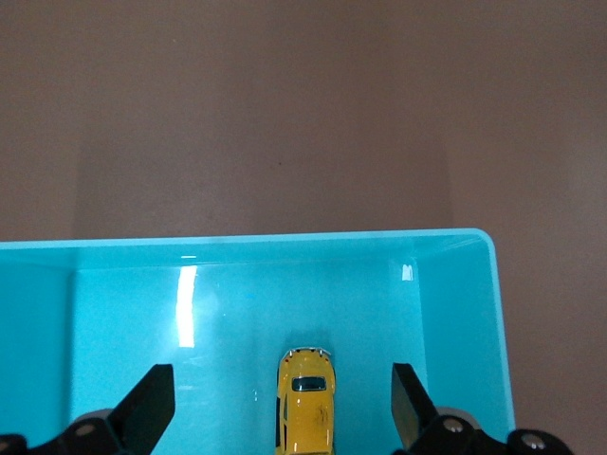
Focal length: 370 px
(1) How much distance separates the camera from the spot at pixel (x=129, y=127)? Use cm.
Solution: 31.6
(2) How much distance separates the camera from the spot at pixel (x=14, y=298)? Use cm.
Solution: 23.2
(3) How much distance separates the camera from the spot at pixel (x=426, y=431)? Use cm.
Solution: 10.2
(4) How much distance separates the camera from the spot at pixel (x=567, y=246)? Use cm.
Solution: 35.7
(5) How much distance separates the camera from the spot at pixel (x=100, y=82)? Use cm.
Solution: 31.8
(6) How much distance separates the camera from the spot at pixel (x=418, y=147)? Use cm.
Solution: 35.0
